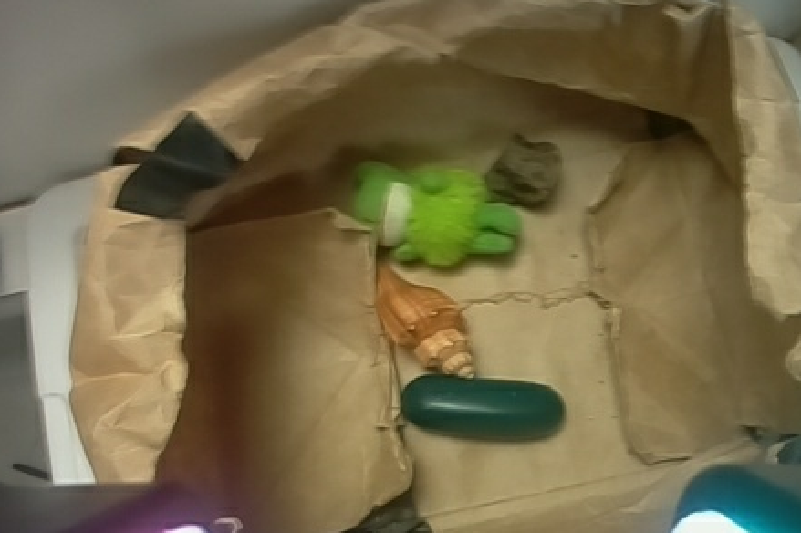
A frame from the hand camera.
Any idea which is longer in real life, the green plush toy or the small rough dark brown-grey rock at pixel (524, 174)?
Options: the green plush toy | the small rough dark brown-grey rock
the green plush toy
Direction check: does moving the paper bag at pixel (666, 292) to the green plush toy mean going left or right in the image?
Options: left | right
left
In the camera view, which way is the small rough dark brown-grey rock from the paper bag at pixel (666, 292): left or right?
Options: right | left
left
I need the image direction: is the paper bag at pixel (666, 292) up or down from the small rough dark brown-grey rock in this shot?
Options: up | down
down
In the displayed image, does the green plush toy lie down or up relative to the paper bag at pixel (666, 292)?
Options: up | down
up
